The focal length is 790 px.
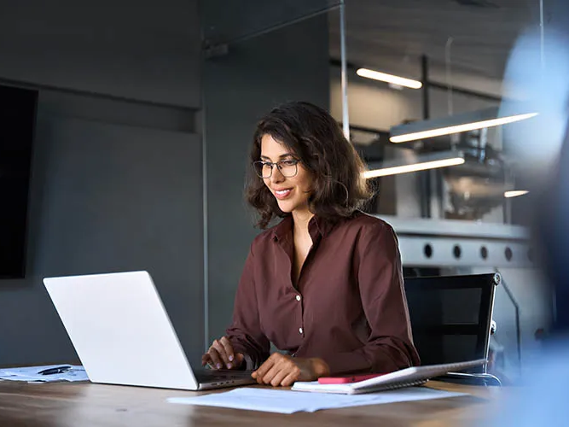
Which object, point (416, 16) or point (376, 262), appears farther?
point (416, 16)

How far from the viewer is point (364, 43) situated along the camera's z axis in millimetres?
4430

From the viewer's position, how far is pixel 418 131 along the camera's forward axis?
422 cm

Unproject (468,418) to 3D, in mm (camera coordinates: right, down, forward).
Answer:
(257, 286, 1095)

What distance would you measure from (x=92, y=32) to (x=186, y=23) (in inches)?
29.4

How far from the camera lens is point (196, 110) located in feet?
17.1

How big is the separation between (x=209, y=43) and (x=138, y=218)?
1296mm

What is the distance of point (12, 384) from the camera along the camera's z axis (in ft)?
6.01

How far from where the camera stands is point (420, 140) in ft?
13.8

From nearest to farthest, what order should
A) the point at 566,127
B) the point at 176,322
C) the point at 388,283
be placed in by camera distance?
1. the point at 566,127
2. the point at 388,283
3. the point at 176,322

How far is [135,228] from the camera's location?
4776 mm

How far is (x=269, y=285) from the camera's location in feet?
7.29

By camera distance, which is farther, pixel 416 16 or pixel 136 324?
pixel 416 16

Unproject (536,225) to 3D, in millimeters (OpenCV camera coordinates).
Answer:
(352, 17, 1098)

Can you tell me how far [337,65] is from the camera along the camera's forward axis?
15.0 feet

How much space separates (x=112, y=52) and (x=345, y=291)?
3.17m

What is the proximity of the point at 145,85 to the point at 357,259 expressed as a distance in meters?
3.15

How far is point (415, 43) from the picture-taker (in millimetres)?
4196

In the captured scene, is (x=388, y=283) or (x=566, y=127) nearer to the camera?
(x=566, y=127)

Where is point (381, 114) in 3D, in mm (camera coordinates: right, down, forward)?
(536, -547, 4329)

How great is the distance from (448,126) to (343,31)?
0.89 m

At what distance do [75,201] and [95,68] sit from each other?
2.63ft

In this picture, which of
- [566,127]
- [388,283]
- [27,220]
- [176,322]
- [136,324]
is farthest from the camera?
[176,322]
